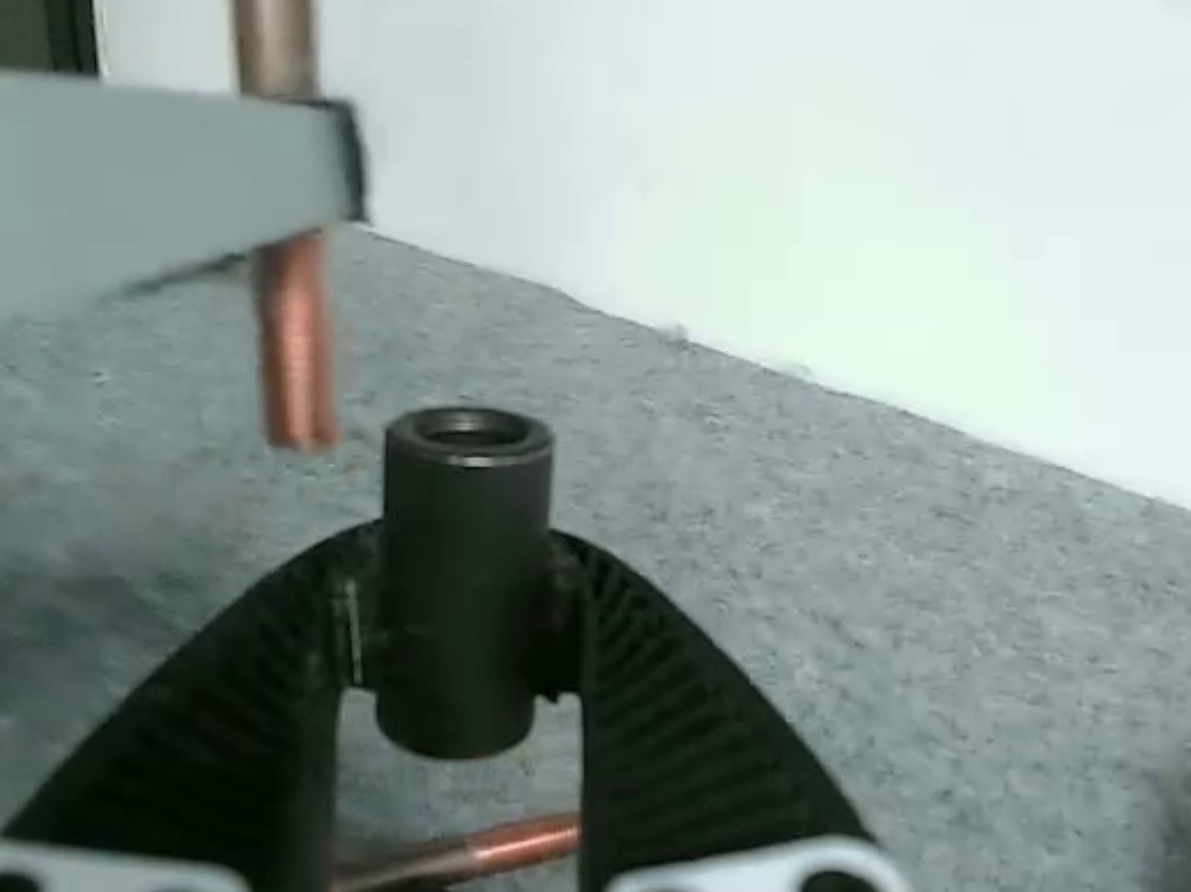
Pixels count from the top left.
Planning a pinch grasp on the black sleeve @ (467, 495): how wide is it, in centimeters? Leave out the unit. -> 2.0
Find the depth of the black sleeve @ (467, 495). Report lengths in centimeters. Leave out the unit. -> 10.9
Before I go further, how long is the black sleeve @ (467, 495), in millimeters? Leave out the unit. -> 40
